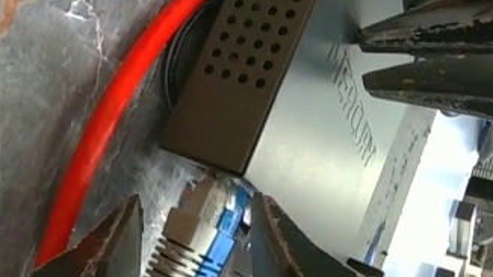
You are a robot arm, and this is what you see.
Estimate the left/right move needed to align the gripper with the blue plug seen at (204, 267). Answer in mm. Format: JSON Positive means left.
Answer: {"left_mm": -3}
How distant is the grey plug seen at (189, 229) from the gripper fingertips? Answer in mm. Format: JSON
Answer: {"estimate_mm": 9}
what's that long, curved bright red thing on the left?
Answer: it looks like a thick red cable or tube.
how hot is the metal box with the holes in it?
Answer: can't tell that from a photo
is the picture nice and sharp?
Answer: not really, it's a bit soft and grainy, so fine details are hard to make out.
